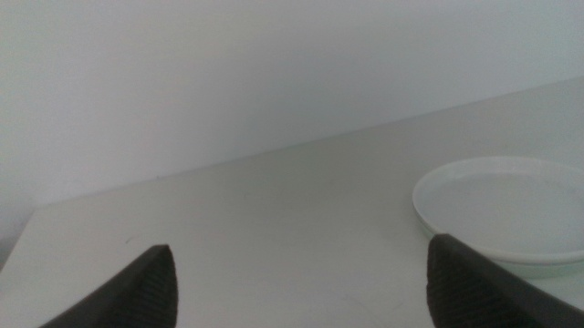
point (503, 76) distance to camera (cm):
73
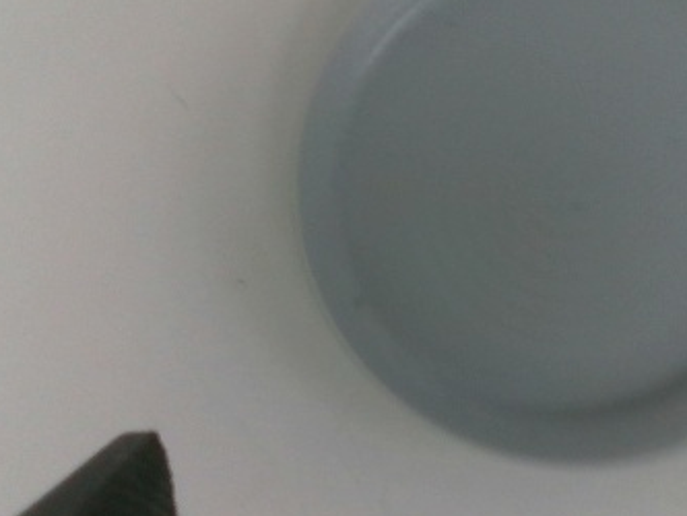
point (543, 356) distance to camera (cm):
31
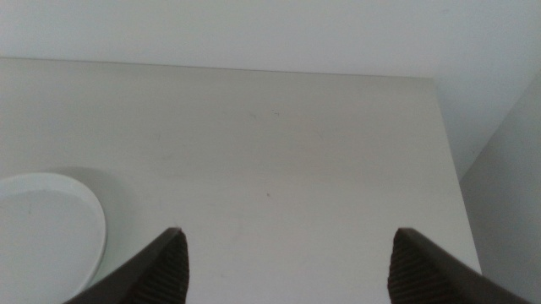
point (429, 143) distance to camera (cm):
51
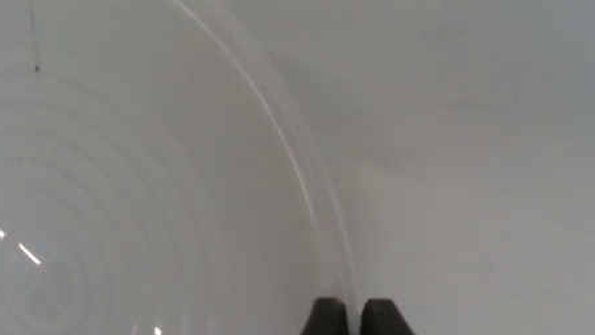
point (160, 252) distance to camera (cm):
14
